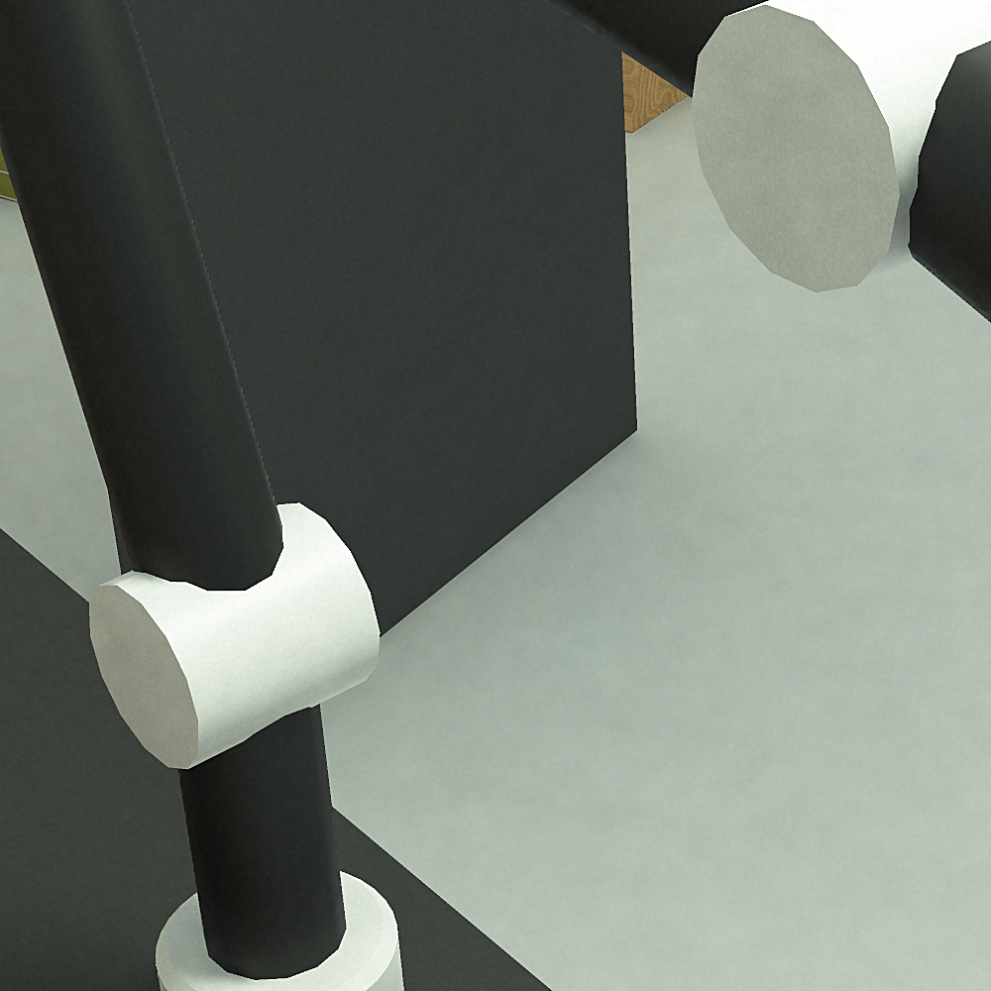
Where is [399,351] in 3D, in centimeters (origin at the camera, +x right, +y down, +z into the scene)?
(-7.3, -10.9, 204.9)

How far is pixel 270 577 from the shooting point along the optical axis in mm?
733

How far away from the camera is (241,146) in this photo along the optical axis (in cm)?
183.1

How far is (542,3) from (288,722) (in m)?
1.410

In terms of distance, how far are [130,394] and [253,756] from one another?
110mm

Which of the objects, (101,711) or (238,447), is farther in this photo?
(101,711)

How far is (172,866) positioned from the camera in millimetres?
894

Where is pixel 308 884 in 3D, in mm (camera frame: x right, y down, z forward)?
(-54, 112, 779)

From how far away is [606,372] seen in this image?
231.2cm

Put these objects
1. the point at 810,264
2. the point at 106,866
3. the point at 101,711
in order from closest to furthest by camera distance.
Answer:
1. the point at 810,264
2. the point at 106,866
3. the point at 101,711

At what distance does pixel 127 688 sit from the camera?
0.749 metres

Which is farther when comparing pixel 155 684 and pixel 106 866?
pixel 106 866

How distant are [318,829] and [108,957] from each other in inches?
4.74

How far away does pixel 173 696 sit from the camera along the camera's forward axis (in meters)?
0.725

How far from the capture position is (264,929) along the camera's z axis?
781mm

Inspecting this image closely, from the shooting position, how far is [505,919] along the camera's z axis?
6.029 ft

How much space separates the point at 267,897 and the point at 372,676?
1318 millimetres

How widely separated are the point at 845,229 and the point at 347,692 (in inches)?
63.08

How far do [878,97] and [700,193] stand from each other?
2.334 m

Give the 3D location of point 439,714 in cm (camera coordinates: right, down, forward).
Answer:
(-4.2, 16.6, 204.5)

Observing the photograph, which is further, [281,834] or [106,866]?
[106,866]

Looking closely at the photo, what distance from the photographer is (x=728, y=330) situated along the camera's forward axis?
253.7 centimetres

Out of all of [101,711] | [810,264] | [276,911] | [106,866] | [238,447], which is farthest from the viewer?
[101,711]
